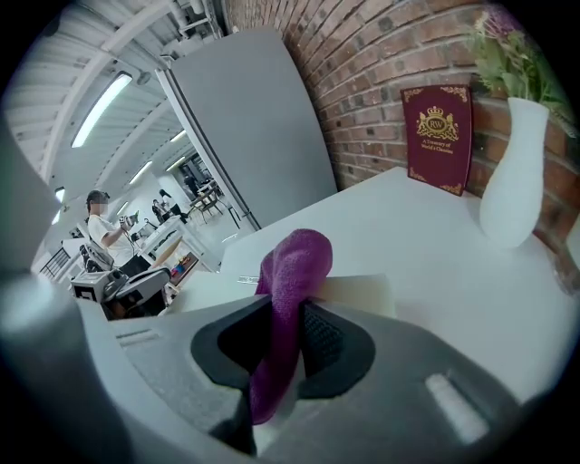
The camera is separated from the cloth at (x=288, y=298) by 9cm.
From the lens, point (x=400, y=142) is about 30cm away.
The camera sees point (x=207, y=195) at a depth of 325cm.
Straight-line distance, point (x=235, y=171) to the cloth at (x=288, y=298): 62cm.
